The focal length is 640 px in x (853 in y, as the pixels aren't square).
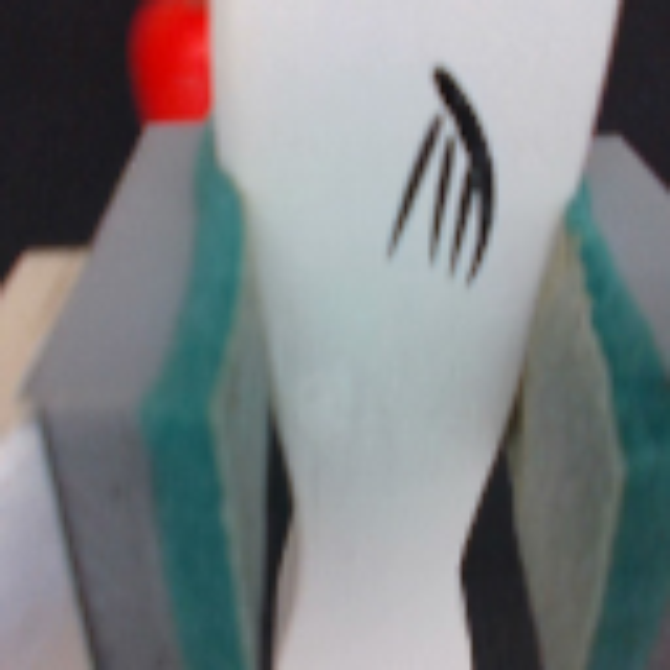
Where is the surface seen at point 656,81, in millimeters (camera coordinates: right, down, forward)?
(109, -66, 217)

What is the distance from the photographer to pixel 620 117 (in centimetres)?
22.1

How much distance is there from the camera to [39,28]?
0.217 metres

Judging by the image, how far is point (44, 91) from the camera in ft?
0.736

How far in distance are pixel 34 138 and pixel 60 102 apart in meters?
0.015

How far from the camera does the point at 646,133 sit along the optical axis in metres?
0.223

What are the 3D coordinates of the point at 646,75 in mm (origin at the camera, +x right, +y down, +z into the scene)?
(105, -67, 217)

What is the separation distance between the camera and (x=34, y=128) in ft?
0.749

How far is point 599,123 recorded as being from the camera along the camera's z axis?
0.222 metres

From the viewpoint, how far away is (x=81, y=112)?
226mm

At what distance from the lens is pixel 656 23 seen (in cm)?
21.1

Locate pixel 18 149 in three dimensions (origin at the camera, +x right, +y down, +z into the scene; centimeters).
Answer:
(-11.3, -5.2, 23.1)

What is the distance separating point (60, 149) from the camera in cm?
23.1
